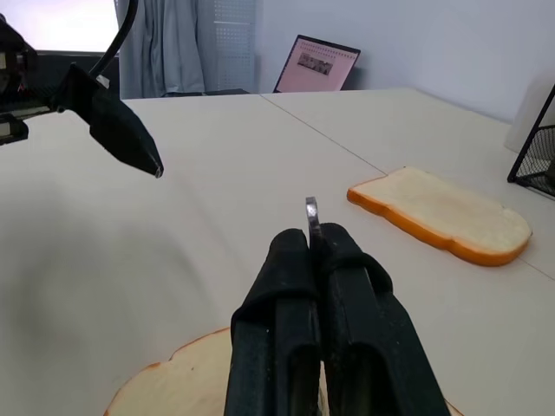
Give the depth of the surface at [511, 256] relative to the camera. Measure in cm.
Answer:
26.6 centimeters
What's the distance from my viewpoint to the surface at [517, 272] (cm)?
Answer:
26.3 centimeters
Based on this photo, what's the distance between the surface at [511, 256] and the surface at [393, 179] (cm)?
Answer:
13.1 centimeters
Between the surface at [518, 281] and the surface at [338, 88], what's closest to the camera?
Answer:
The surface at [518, 281]
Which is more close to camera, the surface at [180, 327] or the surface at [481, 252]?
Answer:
The surface at [180, 327]
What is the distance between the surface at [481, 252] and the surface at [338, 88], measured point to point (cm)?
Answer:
82.4 centimeters
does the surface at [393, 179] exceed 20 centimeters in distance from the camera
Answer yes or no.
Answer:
Yes
